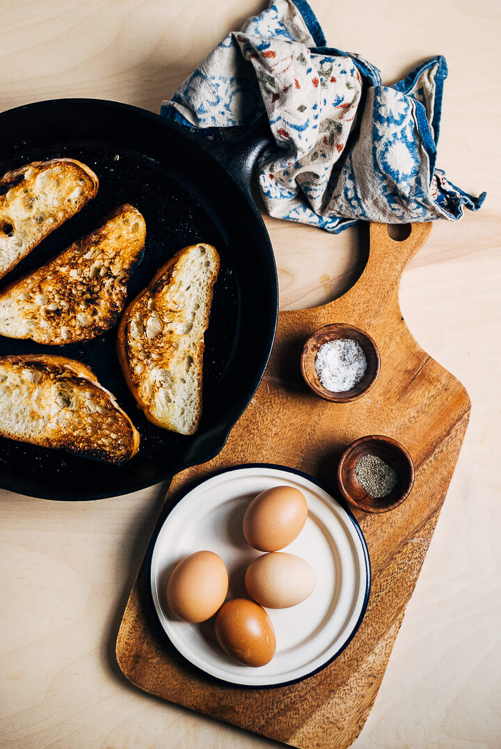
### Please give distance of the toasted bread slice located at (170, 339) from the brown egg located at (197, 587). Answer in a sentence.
The distance from the toasted bread slice located at (170, 339) to the brown egg located at (197, 587) is 19.5 cm.

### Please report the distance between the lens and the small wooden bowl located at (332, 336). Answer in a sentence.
The camera depth at the small wooden bowl located at (332, 336) is 47.2 cm.

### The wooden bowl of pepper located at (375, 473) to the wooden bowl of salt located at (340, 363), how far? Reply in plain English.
Straight-line distance, the wooden bowl of pepper located at (375, 473) to the wooden bowl of salt located at (340, 363): 9.4 cm.

